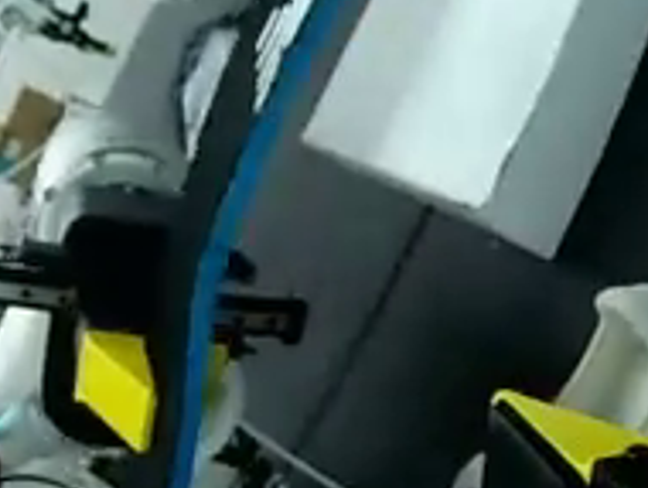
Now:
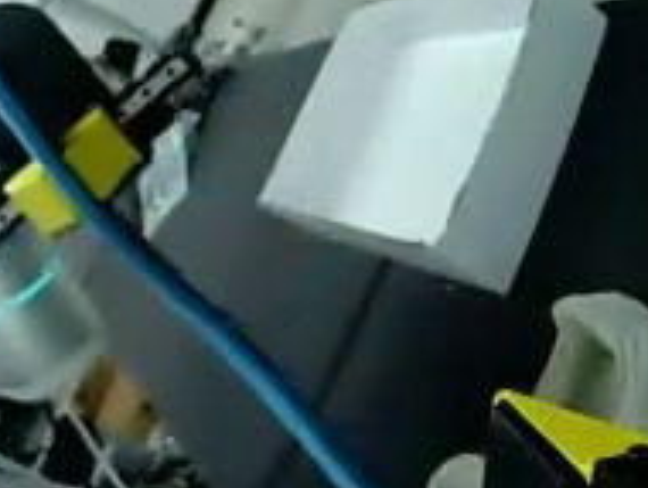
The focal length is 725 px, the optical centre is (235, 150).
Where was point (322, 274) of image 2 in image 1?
[361, 219]
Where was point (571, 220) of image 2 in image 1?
[621, 187]
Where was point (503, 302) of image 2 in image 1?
[547, 267]
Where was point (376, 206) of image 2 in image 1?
[422, 155]
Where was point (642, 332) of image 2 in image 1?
out of view
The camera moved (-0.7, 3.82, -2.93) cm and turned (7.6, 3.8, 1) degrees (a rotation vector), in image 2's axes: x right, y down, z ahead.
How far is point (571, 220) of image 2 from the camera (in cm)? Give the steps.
In image 1: (621, 187)
Lens distortion: too large to triangulate
Depth by eye ~ 58.0 cm
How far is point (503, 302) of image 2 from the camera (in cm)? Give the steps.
In image 1: (547, 267)
Lens distortion: too large to triangulate
Depth by eye ~ 60.9 cm
